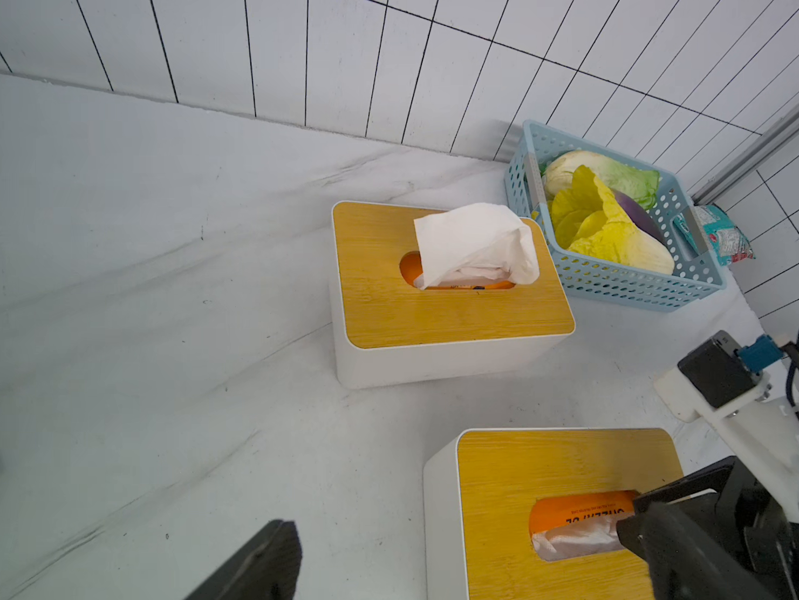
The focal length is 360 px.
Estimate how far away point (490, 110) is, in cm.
52.0
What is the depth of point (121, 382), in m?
0.272
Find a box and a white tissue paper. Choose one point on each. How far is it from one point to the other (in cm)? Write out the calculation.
Box: at (409, 334), depth ≈ 27.3 cm
White tissue paper: at (474, 241), depth ≈ 26.9 cm
Offset in the image plane ≈ 8.0 cm
Depth offset = 27.3 − 26.9 = 0.4 cm
Distance = √(offset in the image plane² + depth offset²) = √(8.0² + 0.4²) = 8.0 cm
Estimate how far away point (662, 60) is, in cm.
51.5
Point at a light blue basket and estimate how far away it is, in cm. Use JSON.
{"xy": [593, 277], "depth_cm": 45.0}
